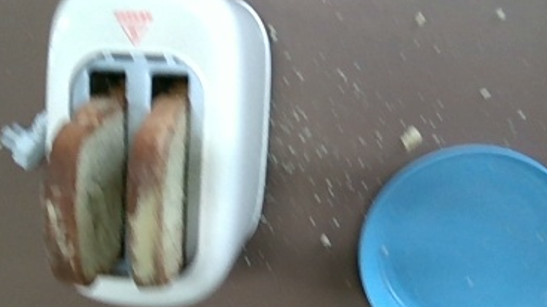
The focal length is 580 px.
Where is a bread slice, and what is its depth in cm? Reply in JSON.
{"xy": [84, 181], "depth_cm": 32.1}
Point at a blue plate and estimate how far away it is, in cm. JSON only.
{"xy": [477, 249], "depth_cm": 51.9}
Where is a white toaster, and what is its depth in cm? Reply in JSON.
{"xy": [140, 32], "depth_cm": 36.1}
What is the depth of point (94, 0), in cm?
36.1
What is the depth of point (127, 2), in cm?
35.9
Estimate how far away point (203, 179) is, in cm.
37.1
